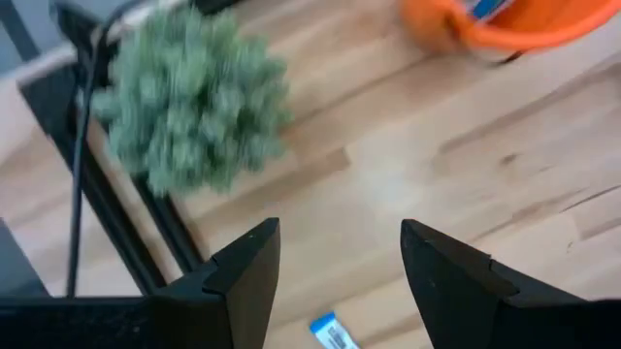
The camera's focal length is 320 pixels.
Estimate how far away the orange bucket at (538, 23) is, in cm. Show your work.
Real span ≈ 14.9 cm
Opposite edges: (408, 25), (599, 25)
Span in pixels = 599 - 408 = 191 px
Distance = focal length * real span / span in pixels = 320 * 14.9 / 191 = 25.0 cm
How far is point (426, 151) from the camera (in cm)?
35.5
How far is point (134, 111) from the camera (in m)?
0.221
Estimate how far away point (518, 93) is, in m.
0.345
